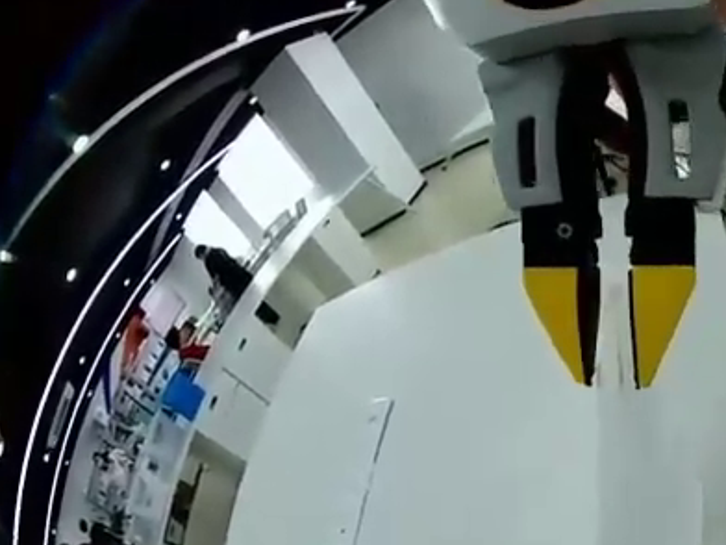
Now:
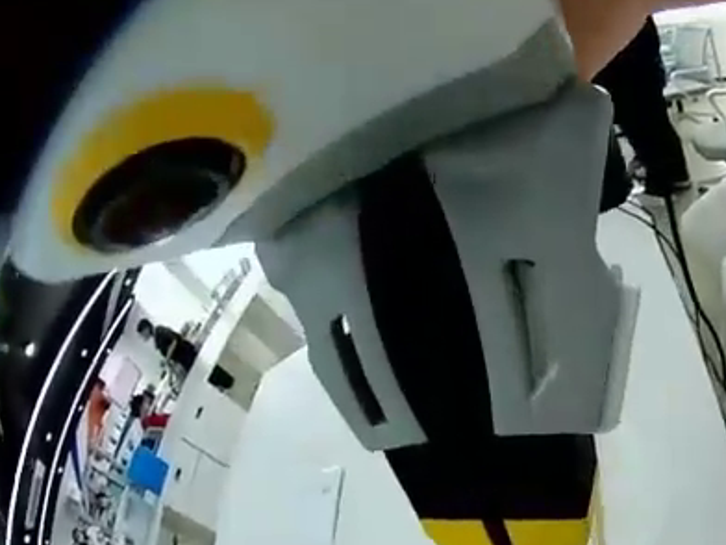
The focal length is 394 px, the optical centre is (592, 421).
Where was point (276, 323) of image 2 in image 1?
[329, 265]
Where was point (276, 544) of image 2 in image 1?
[312, 468]
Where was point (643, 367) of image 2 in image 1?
[699, 334]
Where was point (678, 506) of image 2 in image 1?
[718, 464]
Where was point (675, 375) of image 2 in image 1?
out of view
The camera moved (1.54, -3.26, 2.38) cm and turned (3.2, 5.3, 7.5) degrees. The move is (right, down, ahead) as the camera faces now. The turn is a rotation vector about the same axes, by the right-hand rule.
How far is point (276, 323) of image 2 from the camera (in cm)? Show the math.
Same point in image 1: (329, 265)
Lens distortion: too large to triangulate
Estimated depth ≈ 209.3 cm
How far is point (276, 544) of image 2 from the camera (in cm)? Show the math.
Same point in image 1: (312, 468)
Lens distortion: too large to triangulate
Estimated depth ≈ 52.7 cm
